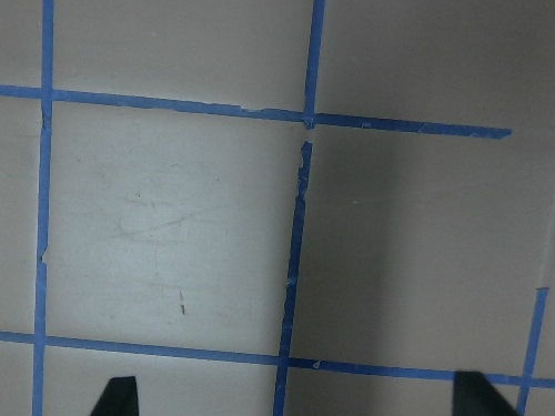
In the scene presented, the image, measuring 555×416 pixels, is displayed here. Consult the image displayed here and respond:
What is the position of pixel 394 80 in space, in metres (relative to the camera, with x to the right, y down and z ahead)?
(0.105, -0.114, 0.465)

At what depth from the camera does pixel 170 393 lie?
1.676 feet

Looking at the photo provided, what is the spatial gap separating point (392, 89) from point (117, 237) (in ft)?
0.947

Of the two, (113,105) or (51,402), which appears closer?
(113,105)

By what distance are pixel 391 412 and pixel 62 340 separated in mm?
333

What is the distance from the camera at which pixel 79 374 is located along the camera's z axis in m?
0.504

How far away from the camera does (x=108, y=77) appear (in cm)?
45.4

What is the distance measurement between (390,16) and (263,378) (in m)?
0.361

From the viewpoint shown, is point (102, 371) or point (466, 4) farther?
point (102, 371)

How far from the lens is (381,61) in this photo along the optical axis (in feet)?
1.516

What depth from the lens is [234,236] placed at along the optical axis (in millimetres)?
485

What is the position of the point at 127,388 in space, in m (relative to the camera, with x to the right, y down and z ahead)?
(-0.040, 0.048, 0.136)

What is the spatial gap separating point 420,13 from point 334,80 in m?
0.093

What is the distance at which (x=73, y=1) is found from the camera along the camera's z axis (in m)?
0.442

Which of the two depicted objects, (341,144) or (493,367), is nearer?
(341,144)

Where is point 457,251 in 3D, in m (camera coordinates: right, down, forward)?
(0.170, 0.041, 0.496)

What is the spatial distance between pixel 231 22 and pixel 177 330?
0.960 ft

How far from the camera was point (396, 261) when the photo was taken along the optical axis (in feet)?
1.627

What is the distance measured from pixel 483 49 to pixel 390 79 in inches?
3.36

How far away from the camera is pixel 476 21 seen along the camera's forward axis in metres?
0.459

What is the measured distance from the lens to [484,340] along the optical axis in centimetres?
51.4
